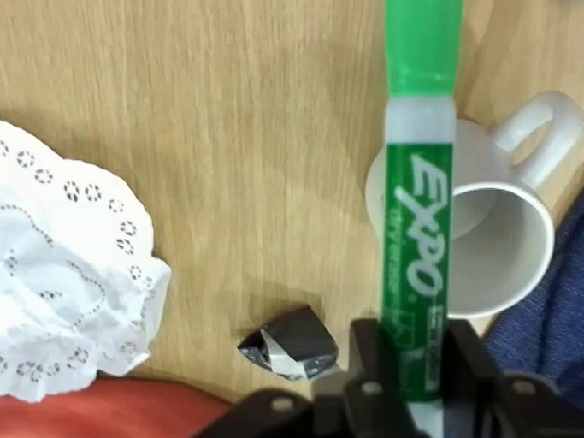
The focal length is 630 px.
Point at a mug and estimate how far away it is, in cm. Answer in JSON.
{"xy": [500, 222], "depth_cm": 41.2}
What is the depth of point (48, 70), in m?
0.386
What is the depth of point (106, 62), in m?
0.385
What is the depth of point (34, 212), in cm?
43.4
